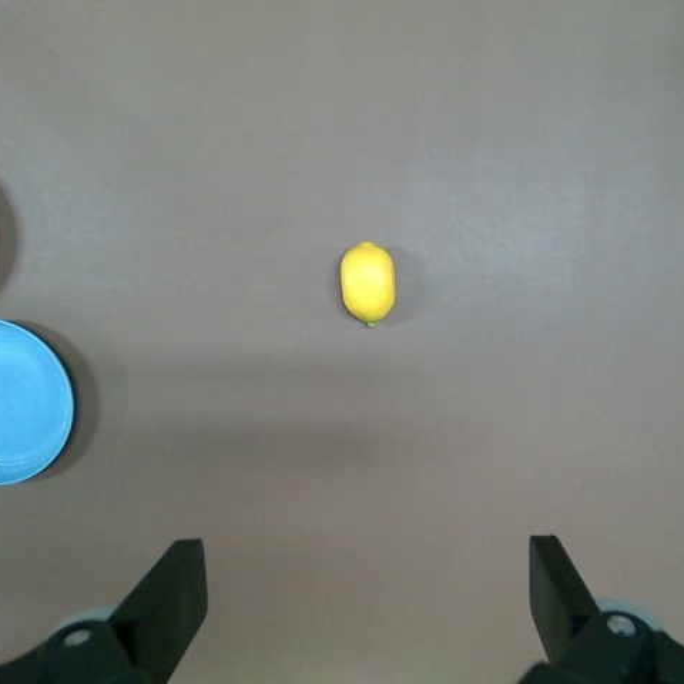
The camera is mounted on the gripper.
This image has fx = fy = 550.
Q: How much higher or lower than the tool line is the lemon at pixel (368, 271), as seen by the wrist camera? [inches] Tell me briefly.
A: A correction of 3.4 inches up.
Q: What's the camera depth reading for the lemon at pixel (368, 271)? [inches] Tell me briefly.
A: 22.7 inches.
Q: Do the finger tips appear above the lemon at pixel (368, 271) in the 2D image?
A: No.
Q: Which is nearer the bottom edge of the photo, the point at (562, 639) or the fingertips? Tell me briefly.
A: The point at (562, 639) is nearer the bottom of the photo than the fingertips.
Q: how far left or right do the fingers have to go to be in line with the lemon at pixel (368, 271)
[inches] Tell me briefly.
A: Maybe 0.9 inches left.
